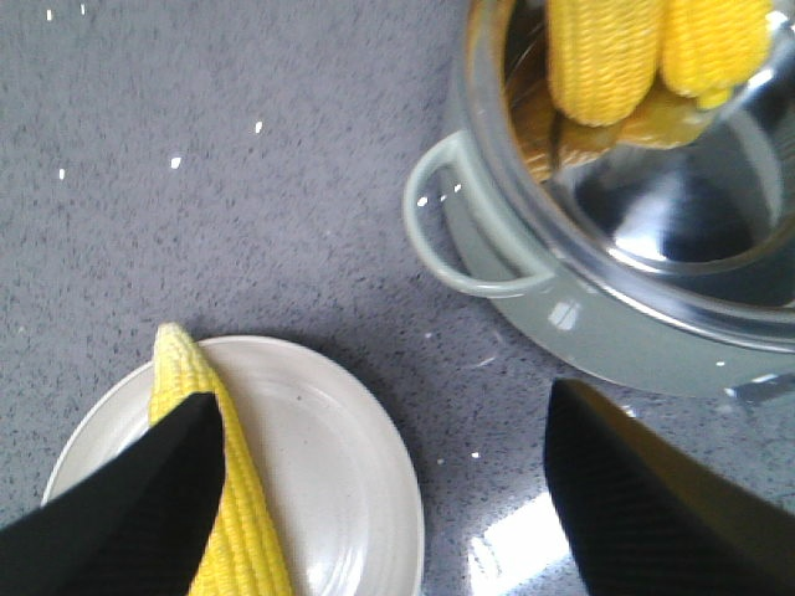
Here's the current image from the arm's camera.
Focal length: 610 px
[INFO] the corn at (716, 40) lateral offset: 15.3 cm right
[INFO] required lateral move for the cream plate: Left
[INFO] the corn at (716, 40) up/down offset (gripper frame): 6.7 cm up
